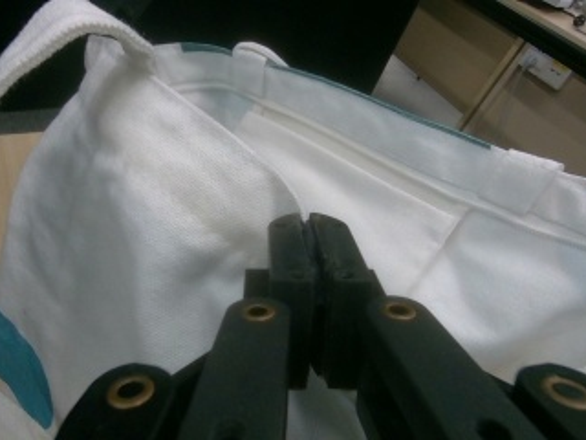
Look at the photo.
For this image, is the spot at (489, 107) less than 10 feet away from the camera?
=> yep
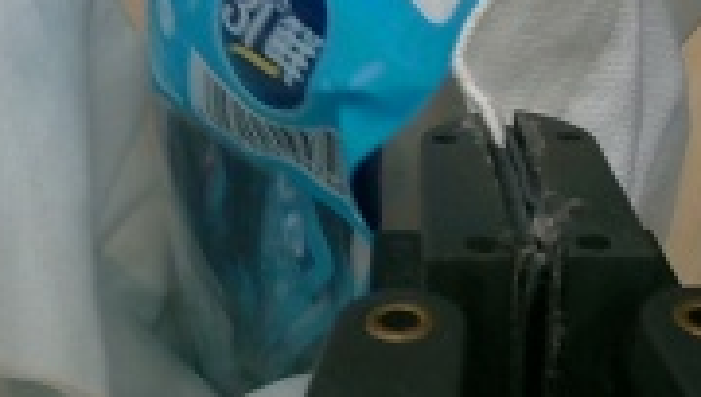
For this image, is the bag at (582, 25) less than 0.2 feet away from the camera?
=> nope
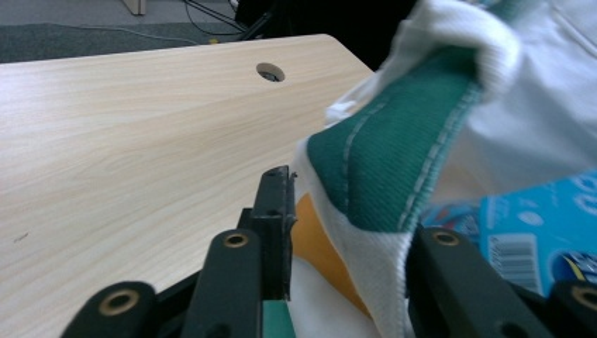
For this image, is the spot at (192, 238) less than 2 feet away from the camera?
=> yep
